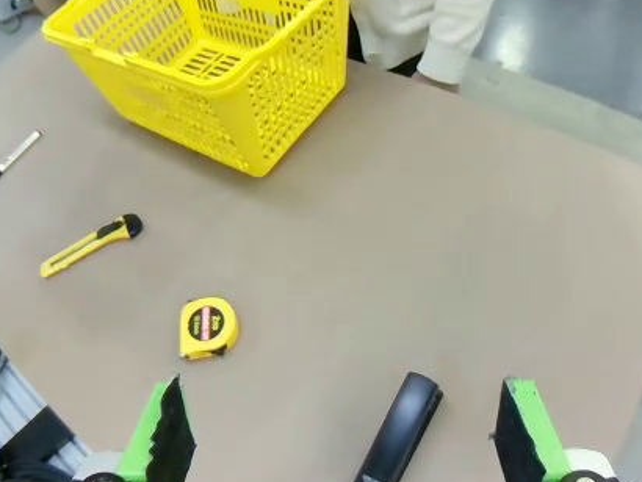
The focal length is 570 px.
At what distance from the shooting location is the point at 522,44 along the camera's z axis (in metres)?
2.071

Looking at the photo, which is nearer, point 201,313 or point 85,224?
point 201,313

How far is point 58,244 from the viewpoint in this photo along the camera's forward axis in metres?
0.680

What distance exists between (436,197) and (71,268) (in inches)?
17.55

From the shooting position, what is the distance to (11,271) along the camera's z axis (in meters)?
0.671

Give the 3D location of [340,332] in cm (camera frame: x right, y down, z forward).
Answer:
(1.9, 9.0, 55.0)

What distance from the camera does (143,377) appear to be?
55.9 centimetres

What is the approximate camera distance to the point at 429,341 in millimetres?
529

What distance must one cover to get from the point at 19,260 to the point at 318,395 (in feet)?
1.451

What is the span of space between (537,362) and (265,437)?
0.863 ft

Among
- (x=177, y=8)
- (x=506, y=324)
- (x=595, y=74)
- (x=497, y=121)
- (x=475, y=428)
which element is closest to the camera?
(x=475, y=428)

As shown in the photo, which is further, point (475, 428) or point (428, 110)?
point (428, 110)

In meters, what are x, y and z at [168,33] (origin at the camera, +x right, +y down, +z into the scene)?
(-0.233, -0.311, 0.795)

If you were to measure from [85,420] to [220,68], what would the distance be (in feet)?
1.718

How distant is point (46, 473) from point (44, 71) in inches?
27.06

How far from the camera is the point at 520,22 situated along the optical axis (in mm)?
2154

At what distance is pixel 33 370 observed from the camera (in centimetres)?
58.5

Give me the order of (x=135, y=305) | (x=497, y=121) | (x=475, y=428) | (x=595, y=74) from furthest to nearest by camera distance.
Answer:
(x=595, y=74) → (x=497, y=121) → (x=135, y=305) → (x=475, y=428)

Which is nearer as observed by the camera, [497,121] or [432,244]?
[432,244]

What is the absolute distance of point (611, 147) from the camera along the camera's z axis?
5.665 feet

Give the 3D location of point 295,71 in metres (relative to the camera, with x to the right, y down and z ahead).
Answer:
(-0.029, -0.183, 0.593)

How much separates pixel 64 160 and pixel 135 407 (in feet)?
1.338

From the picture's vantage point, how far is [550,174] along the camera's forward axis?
0.605 metres
